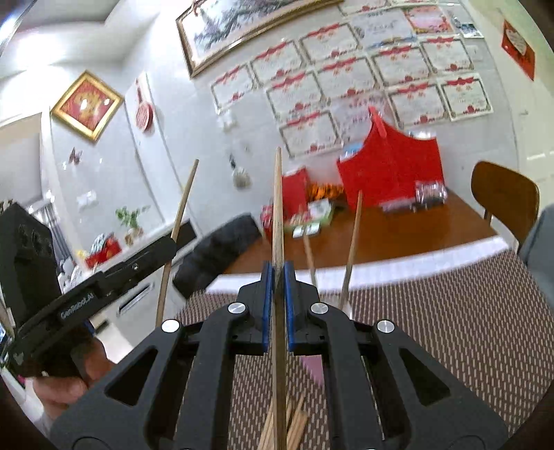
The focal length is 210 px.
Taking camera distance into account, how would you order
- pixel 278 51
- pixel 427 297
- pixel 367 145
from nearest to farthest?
pixel 427 297
pixel 367 145
pixel 278 51

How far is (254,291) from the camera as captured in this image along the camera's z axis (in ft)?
0.31

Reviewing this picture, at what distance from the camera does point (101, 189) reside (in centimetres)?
110.9

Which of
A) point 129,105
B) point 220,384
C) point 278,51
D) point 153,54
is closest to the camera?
point 220,384

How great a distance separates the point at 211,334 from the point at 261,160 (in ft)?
3.52

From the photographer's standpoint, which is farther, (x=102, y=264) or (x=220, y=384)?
(x=102, y=264)

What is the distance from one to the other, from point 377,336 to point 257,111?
3.604 feet

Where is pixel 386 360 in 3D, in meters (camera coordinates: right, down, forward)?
(0.035, 0.048, 0.051)

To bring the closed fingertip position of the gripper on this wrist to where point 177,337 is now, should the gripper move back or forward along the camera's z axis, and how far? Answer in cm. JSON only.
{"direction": "back", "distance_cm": 6.9}

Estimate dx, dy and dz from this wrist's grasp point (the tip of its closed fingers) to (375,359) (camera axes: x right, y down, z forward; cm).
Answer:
(3.4, 1.6, -7.1)

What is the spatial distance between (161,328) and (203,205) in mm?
1380

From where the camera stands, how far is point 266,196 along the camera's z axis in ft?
3.80

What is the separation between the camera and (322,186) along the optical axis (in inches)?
37.54

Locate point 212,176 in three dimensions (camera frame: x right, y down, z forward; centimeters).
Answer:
(-39.9, -22.9, 125.0)

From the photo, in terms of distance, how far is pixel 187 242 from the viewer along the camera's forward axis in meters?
1.37

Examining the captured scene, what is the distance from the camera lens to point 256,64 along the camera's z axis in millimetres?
891

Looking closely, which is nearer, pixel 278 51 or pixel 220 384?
pixel 220 384

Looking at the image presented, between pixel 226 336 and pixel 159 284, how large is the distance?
130.1cm

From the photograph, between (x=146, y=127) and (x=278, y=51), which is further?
(x=146, y=127)

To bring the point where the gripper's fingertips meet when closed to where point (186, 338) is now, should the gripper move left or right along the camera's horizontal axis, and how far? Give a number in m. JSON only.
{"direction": "left", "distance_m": 0.036}

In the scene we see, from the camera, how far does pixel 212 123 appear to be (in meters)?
1.11

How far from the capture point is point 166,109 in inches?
46.90

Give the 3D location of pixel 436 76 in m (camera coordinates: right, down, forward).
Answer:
(0.704, -0.612, 0.599)

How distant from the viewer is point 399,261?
41.1cm

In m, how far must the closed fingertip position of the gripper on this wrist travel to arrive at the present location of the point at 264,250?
0.65

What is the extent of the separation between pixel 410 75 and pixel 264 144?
0.80 metres

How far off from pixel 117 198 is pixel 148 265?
152.9cm
